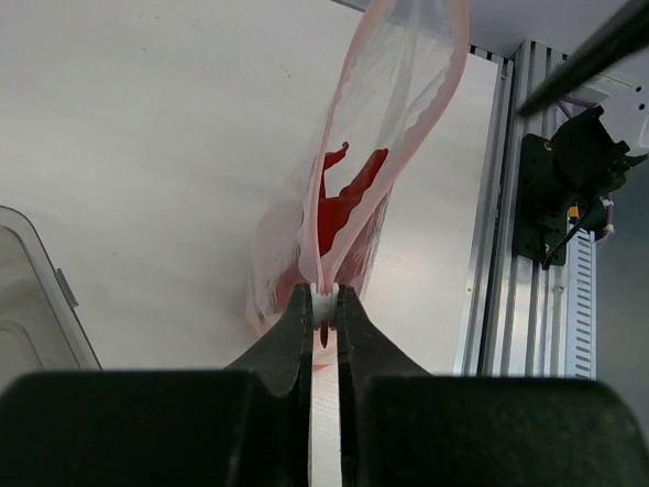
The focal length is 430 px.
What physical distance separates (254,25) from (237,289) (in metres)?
0.396

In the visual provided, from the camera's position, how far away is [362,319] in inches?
4.31

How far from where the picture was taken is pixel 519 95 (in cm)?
65.6

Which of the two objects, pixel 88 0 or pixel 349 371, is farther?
pixel 88 0

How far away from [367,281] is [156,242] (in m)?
0.233

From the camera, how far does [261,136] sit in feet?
1.778

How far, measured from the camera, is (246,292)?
0.454 meters

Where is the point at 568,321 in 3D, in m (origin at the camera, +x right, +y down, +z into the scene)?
(0.297, 0.095, 0.511)

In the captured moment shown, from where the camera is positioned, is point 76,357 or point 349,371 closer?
point 349,371

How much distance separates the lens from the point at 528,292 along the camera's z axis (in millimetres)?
518

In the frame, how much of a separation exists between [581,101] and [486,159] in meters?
0.234

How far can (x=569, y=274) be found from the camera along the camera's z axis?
0.538 m

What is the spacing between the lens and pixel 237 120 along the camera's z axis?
54.6 centimetres

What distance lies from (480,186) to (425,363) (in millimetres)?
257

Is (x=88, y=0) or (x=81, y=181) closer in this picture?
(x=81, y=181)

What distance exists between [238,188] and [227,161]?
0.131ft

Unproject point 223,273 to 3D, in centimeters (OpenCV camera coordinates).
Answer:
(-10.8, 3.2, 46.4)

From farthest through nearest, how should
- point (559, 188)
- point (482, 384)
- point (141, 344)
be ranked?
point (559, 188) → point (141, 344) → point (482, 384)

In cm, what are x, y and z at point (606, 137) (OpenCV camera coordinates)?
(29.8, -11.2, 44.1)

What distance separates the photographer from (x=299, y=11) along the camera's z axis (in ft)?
2.117

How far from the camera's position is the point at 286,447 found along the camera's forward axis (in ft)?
0.176

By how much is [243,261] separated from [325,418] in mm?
385

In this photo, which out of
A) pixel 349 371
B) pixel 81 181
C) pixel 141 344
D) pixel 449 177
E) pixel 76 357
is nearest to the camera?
pixel 349 371
